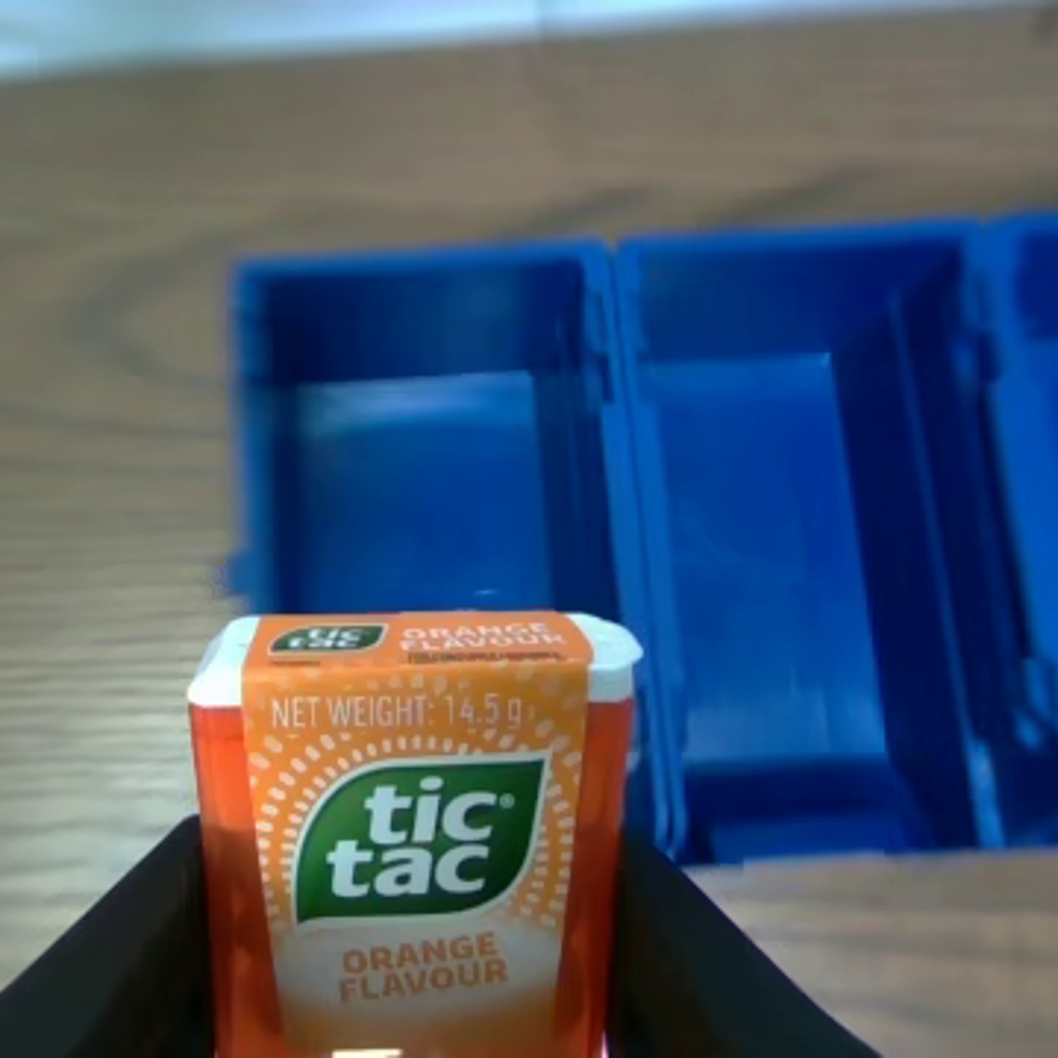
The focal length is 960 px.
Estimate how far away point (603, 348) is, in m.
0.24
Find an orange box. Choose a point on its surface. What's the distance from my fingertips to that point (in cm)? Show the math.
Where the fingertips would meet: at (396, 884), depth ≈ 9.6 cm
Orange box: at (409, 736), depth ≈ 7.8 cm
Ahead = object depth - fingertip depth = 7.8 - 9.6 = -1.8 cm
Right of the fingertips ≈ 0.1 cm
Down from the fingertips ≈ -1.9 cm
Total distance = √(ahead² + right² + down²) = √((-1.8)² + 0.1² + (-1.9)²) = 2.6 cm
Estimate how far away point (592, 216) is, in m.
0.34
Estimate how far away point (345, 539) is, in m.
0.32
